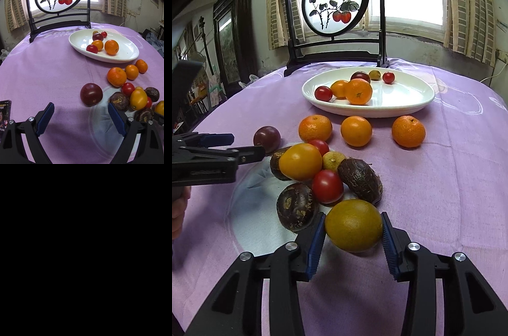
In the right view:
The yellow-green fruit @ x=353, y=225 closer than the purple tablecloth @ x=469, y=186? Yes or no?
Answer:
yes
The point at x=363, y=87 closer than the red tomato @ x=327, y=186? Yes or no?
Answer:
no
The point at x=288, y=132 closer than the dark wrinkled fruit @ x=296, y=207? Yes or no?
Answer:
no
